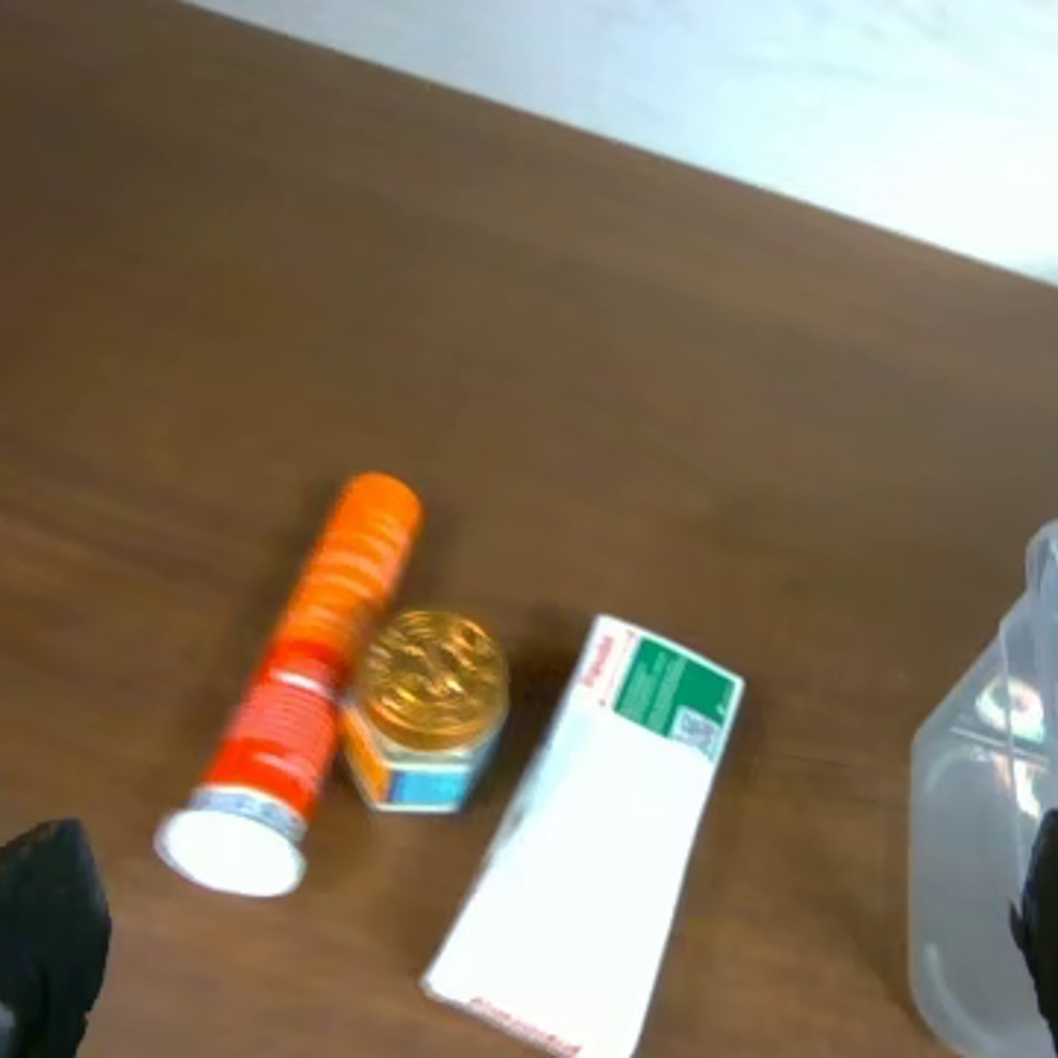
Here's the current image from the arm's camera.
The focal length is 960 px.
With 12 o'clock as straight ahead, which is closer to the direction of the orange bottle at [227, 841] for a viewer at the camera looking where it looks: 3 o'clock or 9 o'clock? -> 9 o'clock
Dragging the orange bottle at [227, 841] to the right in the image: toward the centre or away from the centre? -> toward the centre
